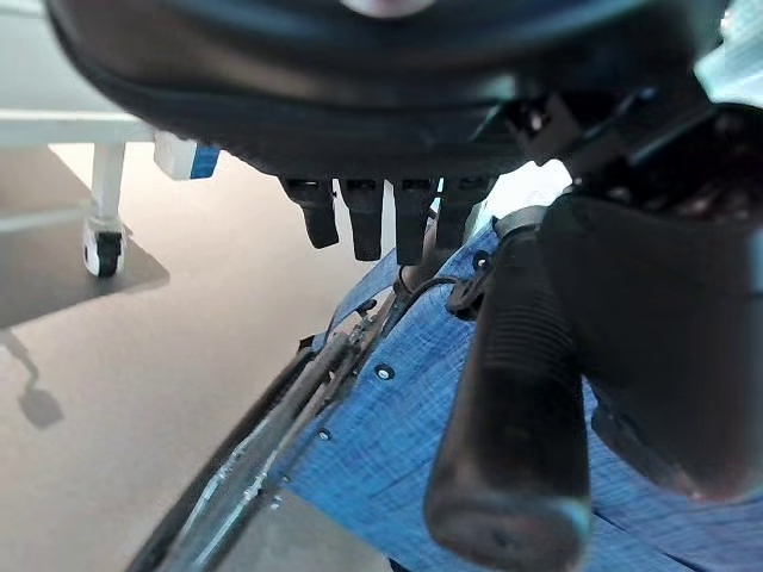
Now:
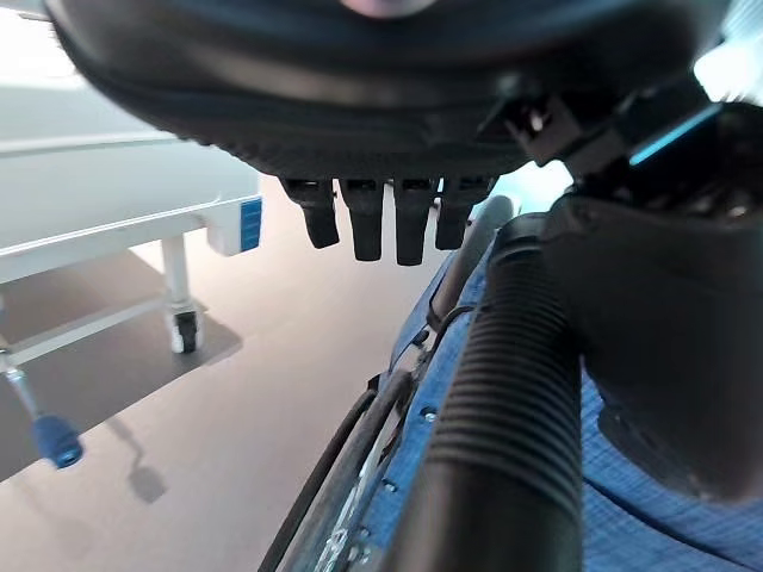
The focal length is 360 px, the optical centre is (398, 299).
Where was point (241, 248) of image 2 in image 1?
[191, 175]
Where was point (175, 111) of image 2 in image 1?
on the gripper
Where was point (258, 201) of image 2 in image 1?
hidden
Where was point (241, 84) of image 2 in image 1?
on the gripper
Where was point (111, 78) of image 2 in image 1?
on the gripper
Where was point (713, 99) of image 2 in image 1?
on the gripper
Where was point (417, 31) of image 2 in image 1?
on the gripper
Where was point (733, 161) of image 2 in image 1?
on the gripper
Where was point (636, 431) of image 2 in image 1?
on the gripper
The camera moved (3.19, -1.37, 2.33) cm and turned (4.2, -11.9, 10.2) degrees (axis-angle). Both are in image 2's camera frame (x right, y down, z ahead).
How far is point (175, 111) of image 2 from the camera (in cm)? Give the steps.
Match in image 1: it moves with the camera, so can't triangulate
Depth by eye ≈ 5.4 cm
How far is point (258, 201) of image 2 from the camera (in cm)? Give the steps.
Match in image 1: hidden, so can't triangulate
Depth by eye ≈ 42.0 cm
